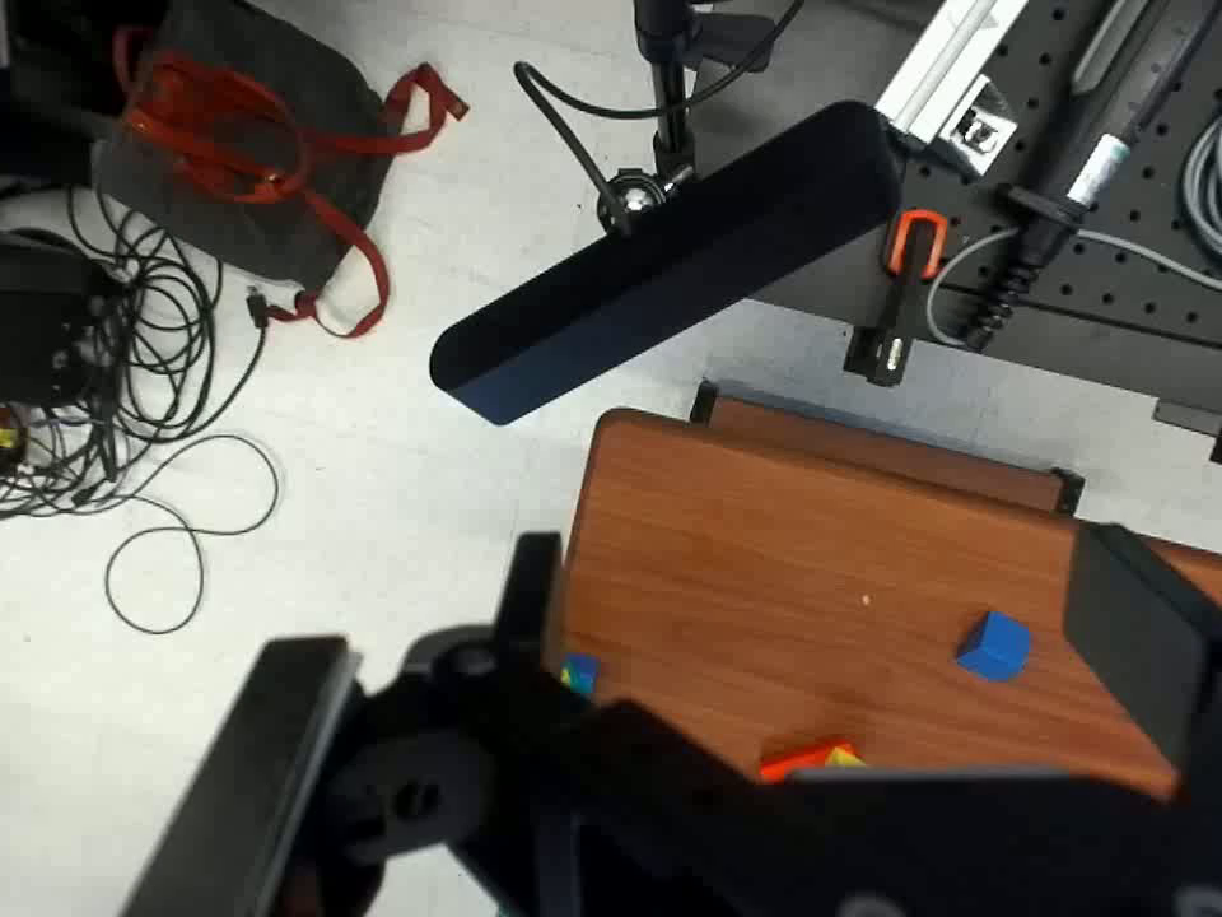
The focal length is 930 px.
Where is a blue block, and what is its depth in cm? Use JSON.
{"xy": [993, 653], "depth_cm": 57.4}
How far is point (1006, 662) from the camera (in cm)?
57.3
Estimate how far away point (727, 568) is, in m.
0.597
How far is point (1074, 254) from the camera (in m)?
0.573
